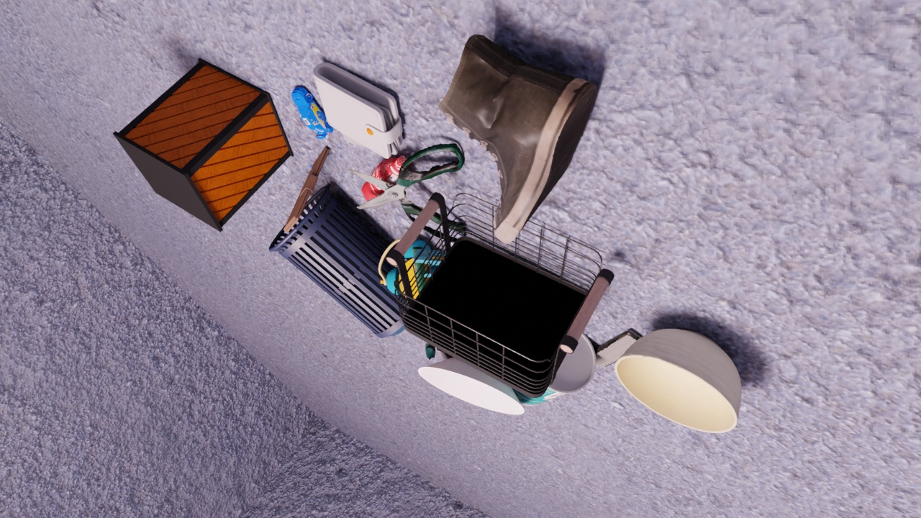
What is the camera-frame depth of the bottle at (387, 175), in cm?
89.3
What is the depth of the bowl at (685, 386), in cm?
79.7
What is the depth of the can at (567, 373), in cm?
100.8
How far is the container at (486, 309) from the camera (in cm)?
80.8
